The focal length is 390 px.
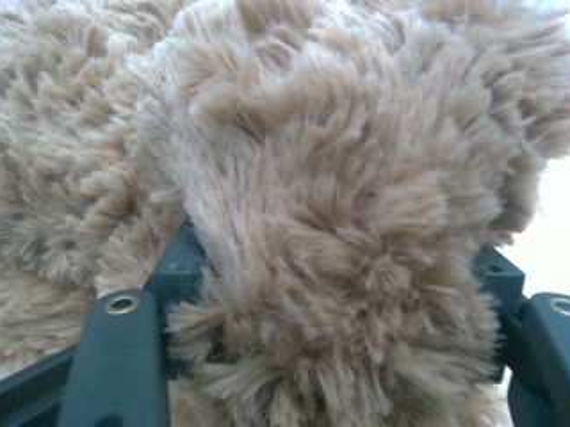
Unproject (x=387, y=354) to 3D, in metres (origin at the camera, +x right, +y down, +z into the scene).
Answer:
(0.018, 0.025, 0.068)

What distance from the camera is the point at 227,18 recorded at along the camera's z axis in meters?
0.084

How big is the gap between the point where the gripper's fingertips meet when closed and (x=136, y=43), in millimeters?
80

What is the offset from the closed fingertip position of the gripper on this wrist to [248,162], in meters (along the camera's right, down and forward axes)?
(-0.016, -0.018, -0.037)

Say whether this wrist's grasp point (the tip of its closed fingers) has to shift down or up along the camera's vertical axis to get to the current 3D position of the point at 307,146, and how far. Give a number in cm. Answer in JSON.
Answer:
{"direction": "up", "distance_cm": 2.1}

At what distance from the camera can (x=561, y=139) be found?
0.075m

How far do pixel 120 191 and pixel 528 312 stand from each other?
94 mm

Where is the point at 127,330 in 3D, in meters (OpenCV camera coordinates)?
(-0.026, 0.019, 0.064)

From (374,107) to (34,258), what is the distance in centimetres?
10.7

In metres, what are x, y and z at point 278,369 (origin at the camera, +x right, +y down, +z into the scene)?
(-0.001, 0.028, 0.070)

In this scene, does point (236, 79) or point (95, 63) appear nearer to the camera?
point (236, 79)

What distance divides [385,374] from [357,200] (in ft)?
0.103

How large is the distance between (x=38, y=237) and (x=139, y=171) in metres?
0.043

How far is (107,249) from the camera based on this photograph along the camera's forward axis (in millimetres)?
102

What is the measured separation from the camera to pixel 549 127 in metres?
0.074

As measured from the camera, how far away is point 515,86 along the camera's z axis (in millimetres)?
73

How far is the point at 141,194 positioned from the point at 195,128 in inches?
1.08

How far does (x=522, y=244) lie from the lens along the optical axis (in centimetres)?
17.6

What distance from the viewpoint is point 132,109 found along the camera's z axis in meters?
0.101

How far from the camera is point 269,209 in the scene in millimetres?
73

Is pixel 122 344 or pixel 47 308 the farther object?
pixel 47 308

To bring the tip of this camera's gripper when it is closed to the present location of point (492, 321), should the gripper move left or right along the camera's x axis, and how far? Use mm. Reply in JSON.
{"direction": "right", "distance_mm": 29}

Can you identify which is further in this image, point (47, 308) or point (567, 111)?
point (47, 308)

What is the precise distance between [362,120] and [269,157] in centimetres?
1.9

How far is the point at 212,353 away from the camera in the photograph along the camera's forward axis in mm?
74
